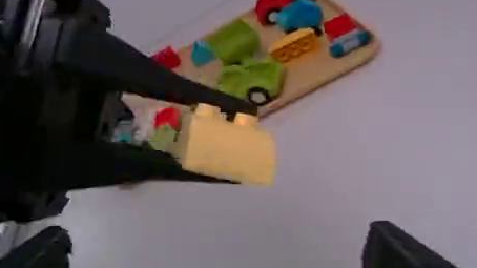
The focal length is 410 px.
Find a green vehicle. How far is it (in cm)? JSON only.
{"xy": [253, 81], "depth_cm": 50.6}
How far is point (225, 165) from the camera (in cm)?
14.9
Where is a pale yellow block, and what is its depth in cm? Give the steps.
Pixel: (213, 146)
Edge pixels: (180, 133), (276, 156)
Size in the image = sqrt((276 - 180)^2 + (156 - 133)^2) = 99 px
Physical size ≈ 3.7 cm
Depth = focal length * physical size / size in the image = 410 * 3.7 / 99 = 15.3 cm
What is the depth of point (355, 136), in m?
0.406
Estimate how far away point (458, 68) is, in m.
0.407
